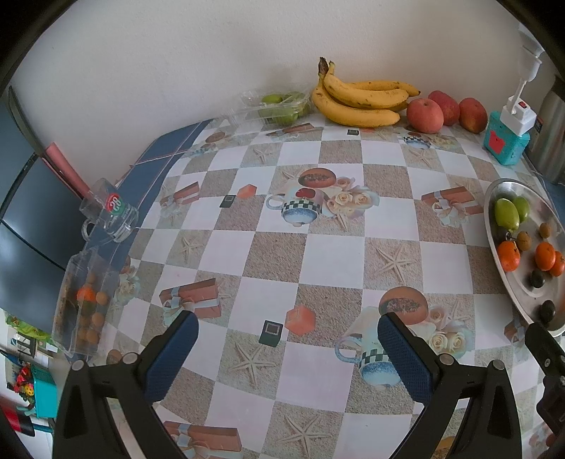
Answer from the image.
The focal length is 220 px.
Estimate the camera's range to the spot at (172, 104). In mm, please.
Approx. 475 mm

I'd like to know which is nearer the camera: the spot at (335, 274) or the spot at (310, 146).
The spot at (335, 274)

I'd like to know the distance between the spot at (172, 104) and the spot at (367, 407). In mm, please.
Approx. 778 mm

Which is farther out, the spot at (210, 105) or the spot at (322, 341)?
The spot at (210, 105)

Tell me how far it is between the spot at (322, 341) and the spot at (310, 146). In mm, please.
Approx. 293 mm

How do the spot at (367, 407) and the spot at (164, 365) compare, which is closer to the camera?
The spot at (164, 365)

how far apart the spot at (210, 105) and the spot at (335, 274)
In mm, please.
Approx. 561 mm

